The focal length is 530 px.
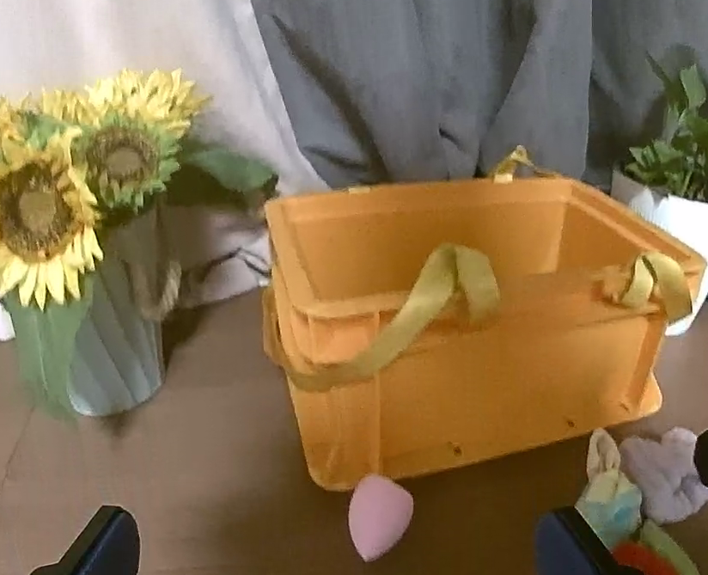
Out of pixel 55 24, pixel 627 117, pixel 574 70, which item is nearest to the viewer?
pixel 55 24

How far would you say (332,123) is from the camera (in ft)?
1.820

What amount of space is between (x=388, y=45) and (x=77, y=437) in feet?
1.421

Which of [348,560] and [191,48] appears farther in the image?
[191,48]

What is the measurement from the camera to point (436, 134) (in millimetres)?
524

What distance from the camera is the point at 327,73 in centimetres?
50.1

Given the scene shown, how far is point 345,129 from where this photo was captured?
55.5cm

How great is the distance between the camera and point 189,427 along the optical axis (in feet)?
1.273

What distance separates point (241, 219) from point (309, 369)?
28.6 cm

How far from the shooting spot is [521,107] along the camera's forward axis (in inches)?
19.37

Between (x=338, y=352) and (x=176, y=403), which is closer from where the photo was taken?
(x=338, y=352)

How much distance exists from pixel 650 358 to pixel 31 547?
1.506 feet

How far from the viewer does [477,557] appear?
0.913 feet

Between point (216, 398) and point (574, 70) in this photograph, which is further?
point (574, 70)

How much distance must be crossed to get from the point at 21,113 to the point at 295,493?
0.304 metres

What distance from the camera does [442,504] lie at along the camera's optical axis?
31.6 cm

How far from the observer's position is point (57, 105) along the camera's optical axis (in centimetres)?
29.6

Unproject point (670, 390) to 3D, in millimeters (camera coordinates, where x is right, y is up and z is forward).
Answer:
(286, -82, 407)

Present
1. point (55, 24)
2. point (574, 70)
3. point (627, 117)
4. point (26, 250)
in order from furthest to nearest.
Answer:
1. point (627, 117)
2. point (574, 70)
3. point (55, 24)
4. point (26, 250)

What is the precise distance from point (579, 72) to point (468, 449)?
0.379 m

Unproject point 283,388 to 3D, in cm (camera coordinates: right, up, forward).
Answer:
(-5.8, -8.3, 42.8)

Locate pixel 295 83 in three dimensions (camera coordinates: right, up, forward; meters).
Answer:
(-0.060, 0.219, 0.533)

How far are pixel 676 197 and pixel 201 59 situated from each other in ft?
1.428
